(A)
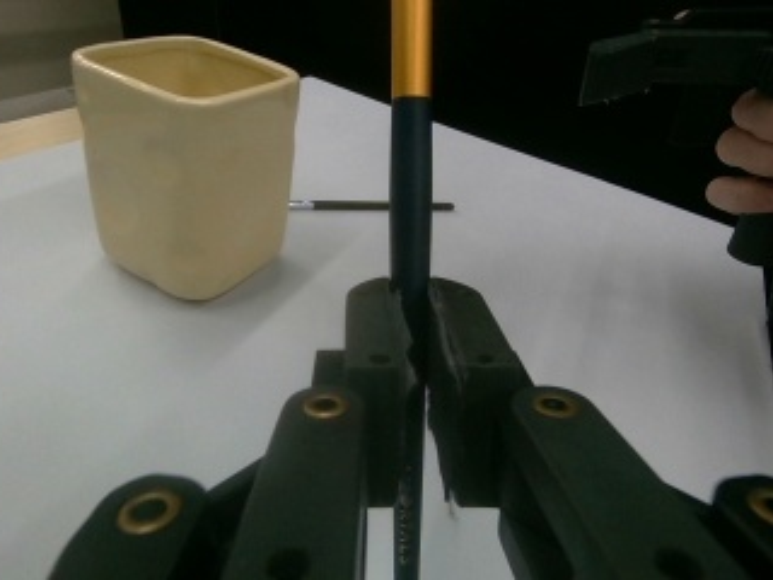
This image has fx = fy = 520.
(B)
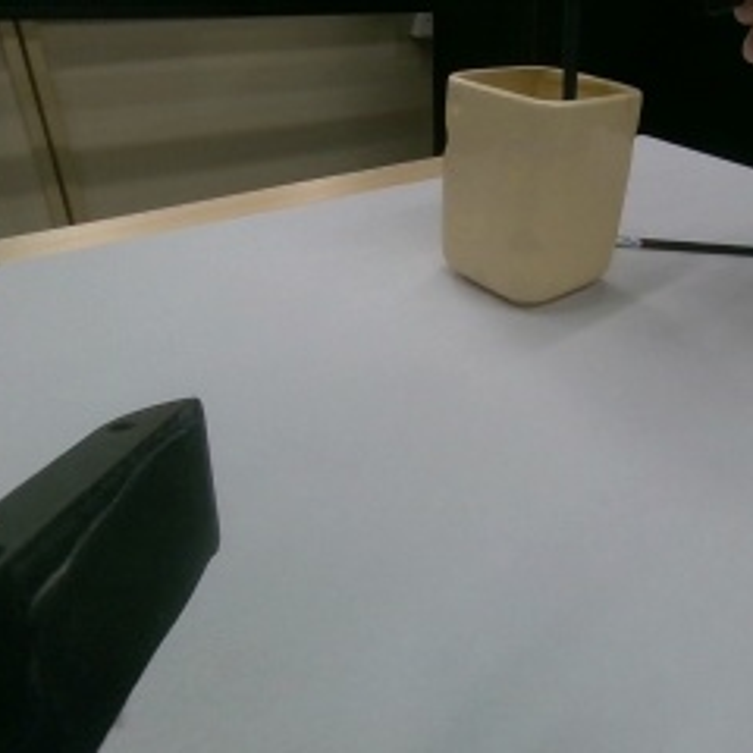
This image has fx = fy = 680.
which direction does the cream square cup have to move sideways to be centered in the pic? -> left
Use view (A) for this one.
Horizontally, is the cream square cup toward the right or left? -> left
